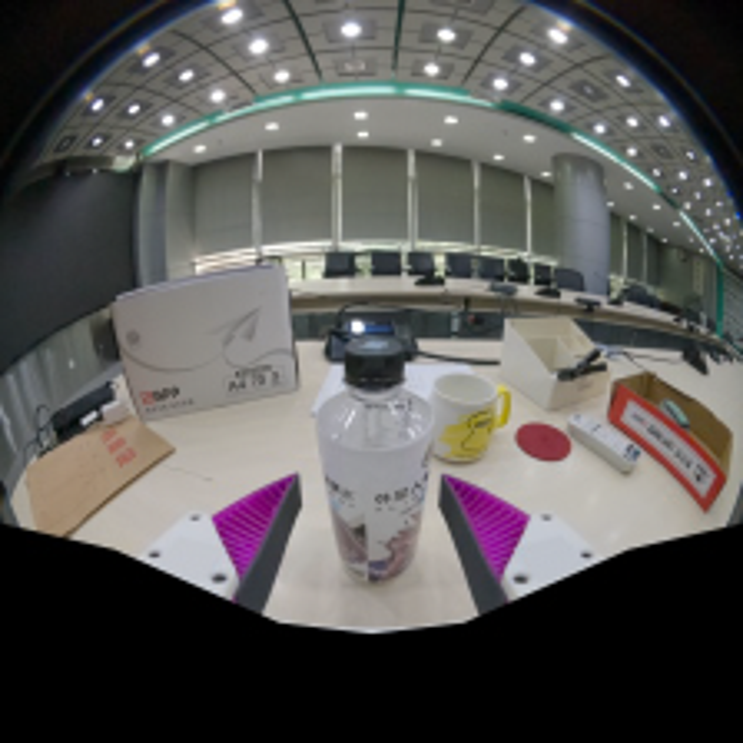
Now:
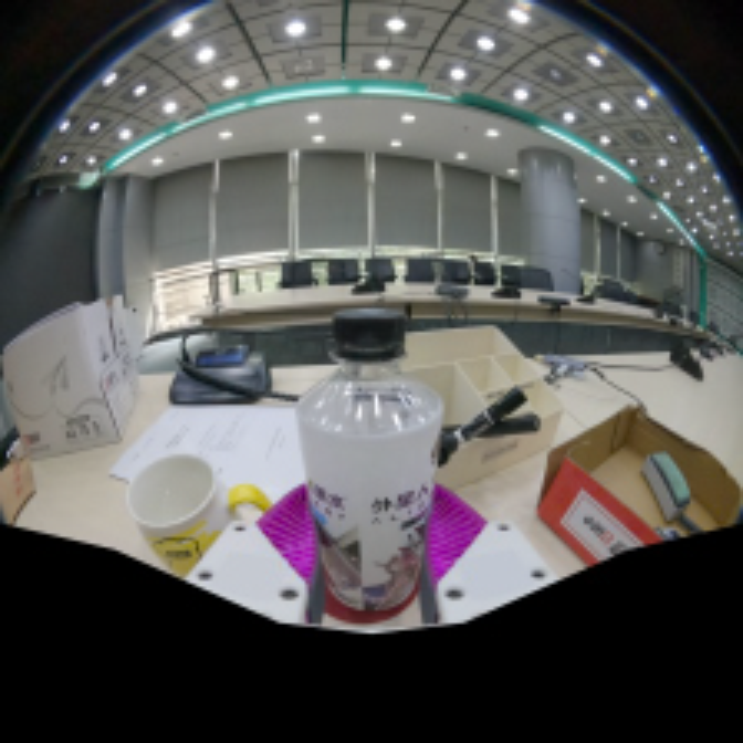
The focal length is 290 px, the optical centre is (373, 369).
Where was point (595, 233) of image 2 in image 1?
[622, 237]
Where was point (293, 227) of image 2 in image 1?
[336, 218]
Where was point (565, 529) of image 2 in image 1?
[623, 422]
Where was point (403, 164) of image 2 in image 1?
[442, 162]
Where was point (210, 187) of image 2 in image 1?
[253, 176]
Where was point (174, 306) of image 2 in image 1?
hidden
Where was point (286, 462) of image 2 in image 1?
hidden
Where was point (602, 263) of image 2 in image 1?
[628, 266]
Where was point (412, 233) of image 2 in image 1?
[451, 229]
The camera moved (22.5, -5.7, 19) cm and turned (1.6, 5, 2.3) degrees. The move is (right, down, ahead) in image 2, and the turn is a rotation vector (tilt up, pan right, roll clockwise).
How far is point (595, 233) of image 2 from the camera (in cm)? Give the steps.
Same point in image 1: (622, 237)
Lens distortion: too large to triangulate
Depth ~ 539.4 cm
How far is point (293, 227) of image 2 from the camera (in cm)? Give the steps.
Same point in image 1: (336, 218)
Lens distortion: too large to triangulate
Depth ~ 433.7 cm
